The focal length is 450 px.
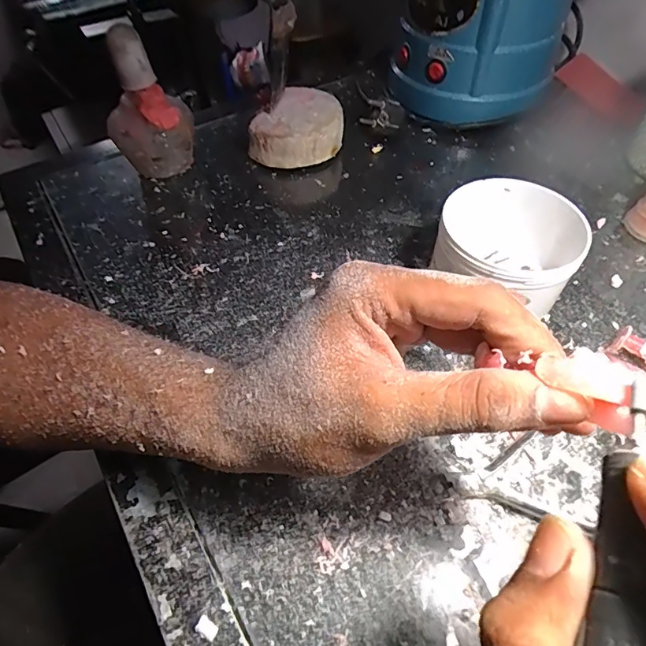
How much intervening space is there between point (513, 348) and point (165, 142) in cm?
37.2

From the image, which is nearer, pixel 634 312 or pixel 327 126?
pixel 634 312

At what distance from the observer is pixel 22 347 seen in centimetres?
23.4

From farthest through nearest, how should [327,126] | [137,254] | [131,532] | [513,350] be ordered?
[327,126]
[137,254]
[131,532]
[513,350]

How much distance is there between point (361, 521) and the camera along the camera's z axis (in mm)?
239

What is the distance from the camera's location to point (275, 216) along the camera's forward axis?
1.297 feet

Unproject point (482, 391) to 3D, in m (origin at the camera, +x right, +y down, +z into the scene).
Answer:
(0.049, 0.021, 0.139)

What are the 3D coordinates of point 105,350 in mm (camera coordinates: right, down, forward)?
(-109, 14, 225)

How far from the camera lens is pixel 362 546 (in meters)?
0.232

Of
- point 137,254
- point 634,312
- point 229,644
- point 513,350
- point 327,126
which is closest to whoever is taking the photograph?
point 513,350

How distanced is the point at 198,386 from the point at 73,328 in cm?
9.0

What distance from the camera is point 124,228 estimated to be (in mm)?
393

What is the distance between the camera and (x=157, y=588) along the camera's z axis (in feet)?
0.737

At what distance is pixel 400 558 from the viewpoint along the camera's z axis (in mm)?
228

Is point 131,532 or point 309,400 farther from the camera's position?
point 131,532

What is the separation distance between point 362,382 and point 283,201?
0.934 feet

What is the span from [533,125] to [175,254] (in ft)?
1.301

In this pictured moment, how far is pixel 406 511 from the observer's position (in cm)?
24.2

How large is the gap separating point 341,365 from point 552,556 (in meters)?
0.082

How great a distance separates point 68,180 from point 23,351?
281mm

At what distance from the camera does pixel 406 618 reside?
21.3 cm

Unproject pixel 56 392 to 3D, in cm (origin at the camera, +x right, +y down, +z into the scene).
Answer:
(-13.1, 3.4, 22.1)

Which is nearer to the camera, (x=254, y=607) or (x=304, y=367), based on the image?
(x=304, y=367)
